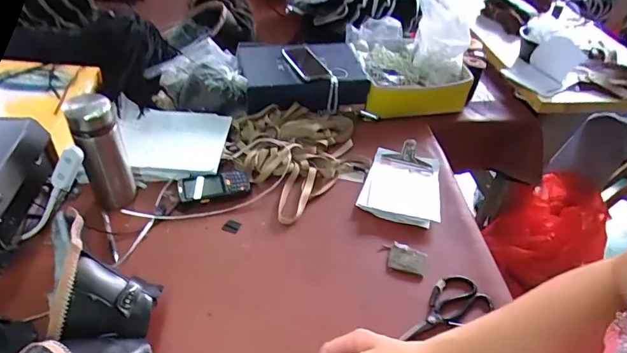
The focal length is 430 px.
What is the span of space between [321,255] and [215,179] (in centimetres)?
29.5

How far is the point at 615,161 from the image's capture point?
1.843m

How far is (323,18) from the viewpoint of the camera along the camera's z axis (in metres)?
2.088

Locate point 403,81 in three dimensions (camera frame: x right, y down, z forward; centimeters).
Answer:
(27.2, -28.7, 129.0)

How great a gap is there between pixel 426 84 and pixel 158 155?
773 mm

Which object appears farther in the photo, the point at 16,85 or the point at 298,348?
the point at 16,85

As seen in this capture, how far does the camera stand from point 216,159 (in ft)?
3.339

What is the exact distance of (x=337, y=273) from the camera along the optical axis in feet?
2.589

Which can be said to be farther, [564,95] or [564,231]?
[564,231]

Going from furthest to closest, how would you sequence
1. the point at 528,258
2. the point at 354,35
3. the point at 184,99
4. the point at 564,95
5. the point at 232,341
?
1. the point at 354,35
2. the point at 528,258
3. the point at 564,95
4. the point at 184,99
5. the point at 232,341

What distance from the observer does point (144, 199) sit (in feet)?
3.026

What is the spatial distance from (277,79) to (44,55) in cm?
61.5

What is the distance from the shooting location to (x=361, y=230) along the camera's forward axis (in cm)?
86.0

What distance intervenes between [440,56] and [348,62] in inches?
11.13

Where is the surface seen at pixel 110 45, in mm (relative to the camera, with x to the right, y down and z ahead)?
(-495, -320, 1037)

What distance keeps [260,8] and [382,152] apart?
1.548 m

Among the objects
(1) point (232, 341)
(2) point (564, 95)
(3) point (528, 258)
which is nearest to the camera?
(1) point (232, 341)

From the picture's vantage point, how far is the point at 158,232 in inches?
33.68

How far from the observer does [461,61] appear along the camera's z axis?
132.4 centimetres

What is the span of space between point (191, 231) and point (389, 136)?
1.971ft

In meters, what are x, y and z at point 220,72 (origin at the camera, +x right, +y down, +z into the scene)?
(-0.251, -0.280, 1.152)

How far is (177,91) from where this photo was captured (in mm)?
1209

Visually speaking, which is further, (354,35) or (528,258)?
(354,35)
